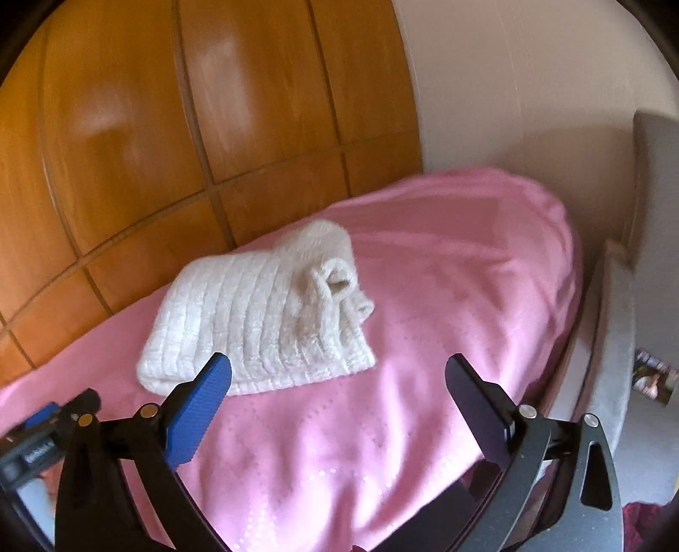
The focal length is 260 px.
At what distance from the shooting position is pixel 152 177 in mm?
454

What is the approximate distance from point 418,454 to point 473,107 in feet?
3.19

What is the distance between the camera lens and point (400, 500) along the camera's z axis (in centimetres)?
13.5

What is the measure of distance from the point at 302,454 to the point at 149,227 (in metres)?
0.57

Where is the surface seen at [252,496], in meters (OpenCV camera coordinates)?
(-0.064, 0.161, 0.137)

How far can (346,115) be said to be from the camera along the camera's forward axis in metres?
0.70

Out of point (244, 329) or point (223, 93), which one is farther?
point (223, 93)

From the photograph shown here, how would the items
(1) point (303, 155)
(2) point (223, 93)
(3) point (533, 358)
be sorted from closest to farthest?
(3) point (533, 358) < (2) point (223, 93) < (1) point (303, 155)

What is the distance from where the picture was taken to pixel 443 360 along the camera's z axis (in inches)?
8.68

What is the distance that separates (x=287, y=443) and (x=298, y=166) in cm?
66.6

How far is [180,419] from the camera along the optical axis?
6.3 cm

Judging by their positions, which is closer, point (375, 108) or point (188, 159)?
point (188, 159)

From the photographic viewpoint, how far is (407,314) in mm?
273

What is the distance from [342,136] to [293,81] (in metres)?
0.23

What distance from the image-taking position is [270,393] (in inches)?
8.45

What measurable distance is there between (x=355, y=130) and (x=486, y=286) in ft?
2.19

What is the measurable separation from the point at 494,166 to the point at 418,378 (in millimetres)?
847

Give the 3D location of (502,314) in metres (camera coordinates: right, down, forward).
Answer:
(0.181, 0.041, 0.254)

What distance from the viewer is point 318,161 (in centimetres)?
70.8

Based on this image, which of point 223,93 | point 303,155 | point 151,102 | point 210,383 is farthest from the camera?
point 303,155

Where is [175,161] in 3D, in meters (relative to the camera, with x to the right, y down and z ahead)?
(-0.370, -0.262, 0.475)

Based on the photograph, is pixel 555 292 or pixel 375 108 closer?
pixel 555 292

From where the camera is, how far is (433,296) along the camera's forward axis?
29.0 centimetres
